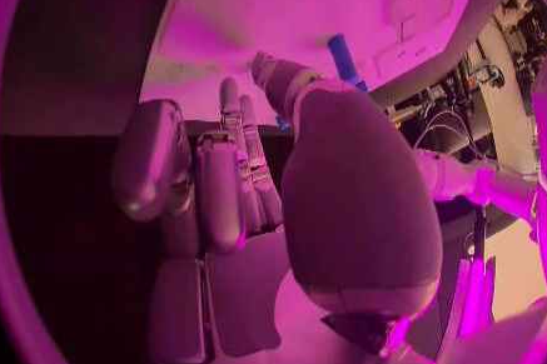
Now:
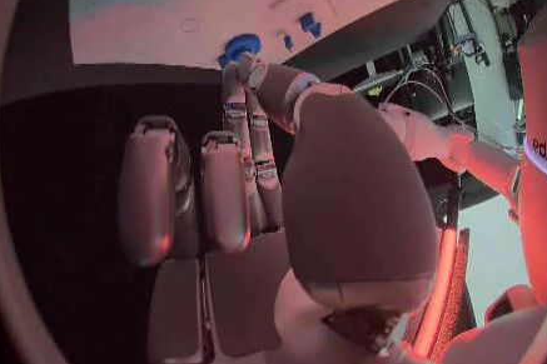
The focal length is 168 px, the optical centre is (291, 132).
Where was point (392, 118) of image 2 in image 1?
[423, 164]
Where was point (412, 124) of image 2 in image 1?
[442, 167]
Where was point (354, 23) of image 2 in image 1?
[391, 80]
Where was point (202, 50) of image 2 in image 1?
[264, 111]
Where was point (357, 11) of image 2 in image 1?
[396, 73]
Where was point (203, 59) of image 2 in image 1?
[262, 117]
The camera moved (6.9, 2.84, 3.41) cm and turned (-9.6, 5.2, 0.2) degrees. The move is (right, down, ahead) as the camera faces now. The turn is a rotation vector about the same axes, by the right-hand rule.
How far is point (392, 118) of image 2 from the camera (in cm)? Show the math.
In image 1: (423, 164)
Lens distortion: too large to triangulate
Estimated depth: about 34.3 cm
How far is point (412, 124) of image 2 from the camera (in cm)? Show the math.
In image 1: (442, 167)
Lens distortion: too large to triangulate
Estimated depth: about 34.5 cm
